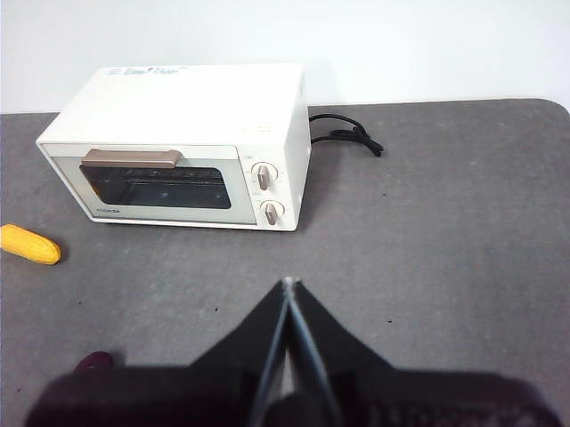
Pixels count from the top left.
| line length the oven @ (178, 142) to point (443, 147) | 511 mm. |
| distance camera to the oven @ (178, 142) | 526 mm. |
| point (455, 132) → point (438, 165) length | 107 mm. |
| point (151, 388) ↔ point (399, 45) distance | 860 mm. |
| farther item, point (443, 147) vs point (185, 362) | Point (443, 147). |
